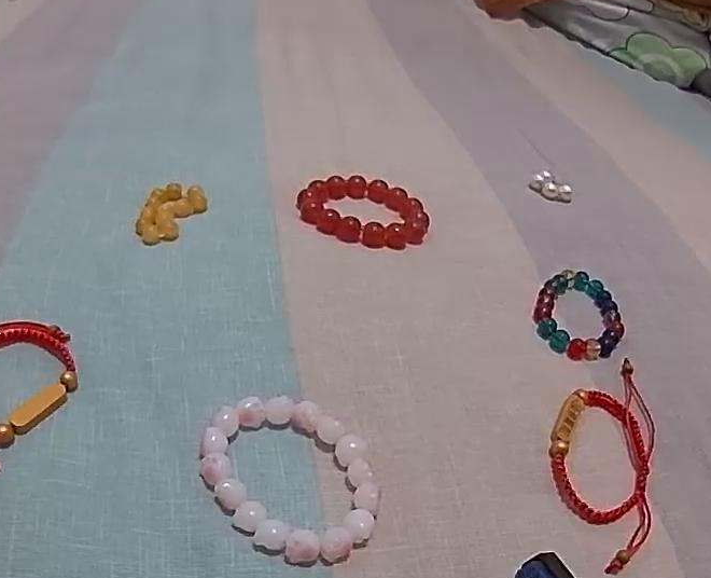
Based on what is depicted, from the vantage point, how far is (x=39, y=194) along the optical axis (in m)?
0.371

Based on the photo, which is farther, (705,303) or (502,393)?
(705,303)

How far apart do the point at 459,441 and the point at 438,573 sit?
63 millimetres

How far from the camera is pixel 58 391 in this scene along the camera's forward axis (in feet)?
0.821

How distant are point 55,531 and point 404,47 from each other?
65.1 centimetres

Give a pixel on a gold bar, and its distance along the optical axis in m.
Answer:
(40, 407), 0.242 m

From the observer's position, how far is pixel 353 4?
0.828 metres

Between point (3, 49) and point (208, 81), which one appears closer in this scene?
point (208, 81)

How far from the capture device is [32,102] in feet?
1.621

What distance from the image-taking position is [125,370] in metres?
0.271

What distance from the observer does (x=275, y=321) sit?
1.013ft

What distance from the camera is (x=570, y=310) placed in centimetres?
35.6

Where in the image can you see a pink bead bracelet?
(289, 478)

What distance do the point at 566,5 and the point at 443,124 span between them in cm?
51.8

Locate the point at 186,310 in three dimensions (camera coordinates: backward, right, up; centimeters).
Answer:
(-30.6, -7.9, -0.9)

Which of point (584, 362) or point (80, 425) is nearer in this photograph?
point (80, 425)

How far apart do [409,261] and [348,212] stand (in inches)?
2.23

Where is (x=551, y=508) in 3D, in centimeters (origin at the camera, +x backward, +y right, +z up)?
(-25.2, 8.2, -8.6)

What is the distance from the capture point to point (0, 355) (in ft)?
0.863
